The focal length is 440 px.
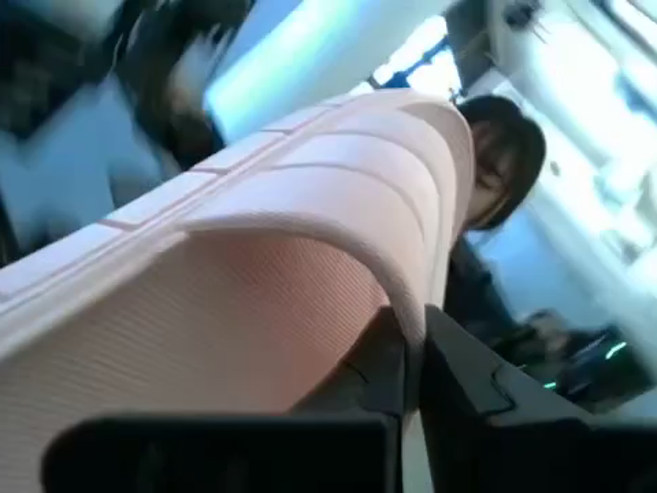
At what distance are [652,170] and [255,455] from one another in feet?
14.672

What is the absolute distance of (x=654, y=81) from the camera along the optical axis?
3.189 meters

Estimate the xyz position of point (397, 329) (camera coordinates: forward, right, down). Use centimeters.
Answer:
(8.9, 1.4, 1.7)

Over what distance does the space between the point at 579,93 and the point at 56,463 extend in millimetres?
4513

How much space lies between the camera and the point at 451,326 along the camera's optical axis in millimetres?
89

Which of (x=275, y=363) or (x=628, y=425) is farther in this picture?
(x=275, y=363)

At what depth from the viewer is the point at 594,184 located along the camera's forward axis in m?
3.871

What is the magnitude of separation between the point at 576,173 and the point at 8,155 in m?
4.412

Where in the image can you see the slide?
(393, 293)

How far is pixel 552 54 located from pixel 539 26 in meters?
0.260

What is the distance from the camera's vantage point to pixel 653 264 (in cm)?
361.1

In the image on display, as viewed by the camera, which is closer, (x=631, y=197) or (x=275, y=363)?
(x=275, y=363)

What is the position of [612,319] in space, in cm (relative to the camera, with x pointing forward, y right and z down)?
(371.5, 252.1, 65.0)

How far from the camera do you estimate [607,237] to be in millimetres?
3803

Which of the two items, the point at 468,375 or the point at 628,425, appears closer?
the point at 628,425

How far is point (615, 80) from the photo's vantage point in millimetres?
3513

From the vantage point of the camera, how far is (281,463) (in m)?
0.036

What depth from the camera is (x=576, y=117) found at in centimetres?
379.4
